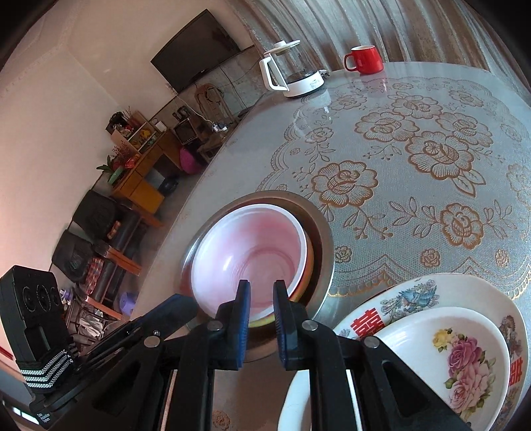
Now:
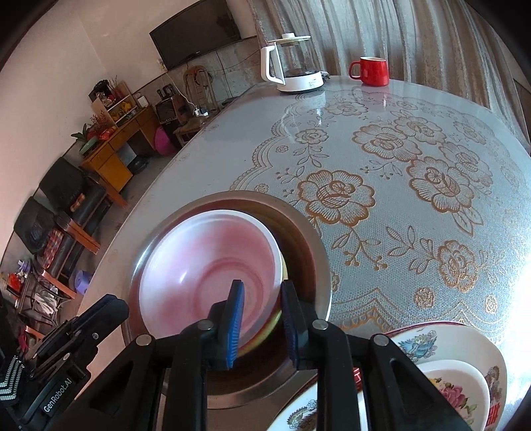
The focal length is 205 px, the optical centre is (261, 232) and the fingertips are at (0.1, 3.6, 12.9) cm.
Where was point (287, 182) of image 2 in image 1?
[302, 179]
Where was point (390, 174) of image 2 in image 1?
[390, 155]
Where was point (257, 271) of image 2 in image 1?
[287, 252]
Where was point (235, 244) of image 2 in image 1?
[267, 232]
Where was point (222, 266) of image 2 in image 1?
[258, 252]
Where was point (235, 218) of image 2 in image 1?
[265, 210]
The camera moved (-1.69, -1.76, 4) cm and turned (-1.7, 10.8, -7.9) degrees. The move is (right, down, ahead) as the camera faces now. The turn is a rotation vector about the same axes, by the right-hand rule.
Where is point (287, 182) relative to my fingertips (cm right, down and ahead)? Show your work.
In image 1: (302, 179)
Lens distortion: too large to triangulate
Estimated depth ≈ 24.6 cm
Right of the camera = (x - centre x) * depth / focal length = (287 - 261) * 24.6 / 205 = 3.1 cm
Down from the camera = (y - centre y) * depth / focal length = (182 - 232) * 24.6 / 205 = -6.0 cm
Offset = (right, down, depth) - fingertips = (3.1, -6.0, 24.6) - (0.1, 3.6, 12.9) = (3.0, -9.6, 11.7) cm
Between the fingers? no
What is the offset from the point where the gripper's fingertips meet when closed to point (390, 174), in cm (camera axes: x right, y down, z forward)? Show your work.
In image 1: (390, 155)
Lens distortion: too large to triangulate
Estimated depth ≈ 21.2 cm
Right of the camera ≈ 16.2 cm
Down from the camera ≈ -7.2 cm
Offset = (right, down, depth) - fingertips = (16.2, -7.2, 21.2) - (0.1, 3.6, 12.9) = (16.1, -10.8, 8.3) cm
Between the fingers? no
